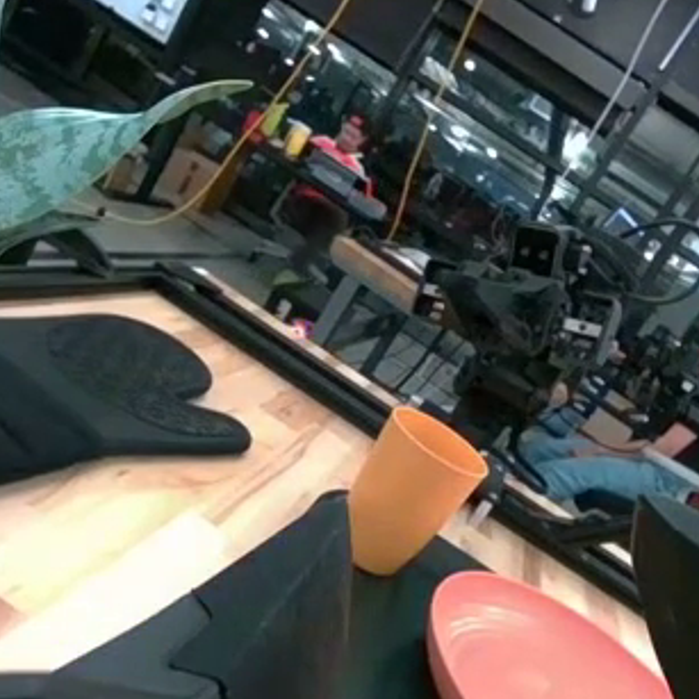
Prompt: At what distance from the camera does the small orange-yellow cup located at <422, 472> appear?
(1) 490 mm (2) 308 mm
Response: (1) 490 mm

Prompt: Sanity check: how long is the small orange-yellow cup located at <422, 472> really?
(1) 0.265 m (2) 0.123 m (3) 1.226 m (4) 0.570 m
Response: (2) 0.123 m

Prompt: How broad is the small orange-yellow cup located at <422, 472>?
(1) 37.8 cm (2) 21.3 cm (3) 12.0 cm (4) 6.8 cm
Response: (4) 6.8 cm

